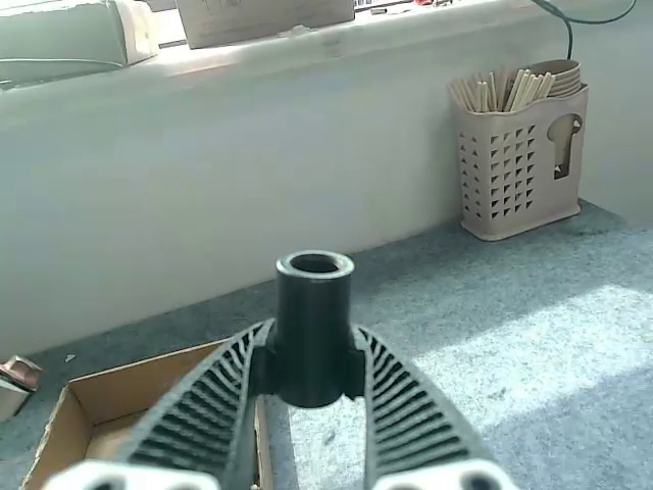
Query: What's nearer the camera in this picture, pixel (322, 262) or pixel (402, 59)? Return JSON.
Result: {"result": "pixel (322, 262)"}
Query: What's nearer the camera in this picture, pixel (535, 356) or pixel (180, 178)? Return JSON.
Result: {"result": "pixel (535, 356)"}
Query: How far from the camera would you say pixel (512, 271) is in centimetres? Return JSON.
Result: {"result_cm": 51.0}
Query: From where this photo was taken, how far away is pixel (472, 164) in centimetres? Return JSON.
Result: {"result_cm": 55.2}
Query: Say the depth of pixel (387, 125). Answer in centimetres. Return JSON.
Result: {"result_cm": 54.7}
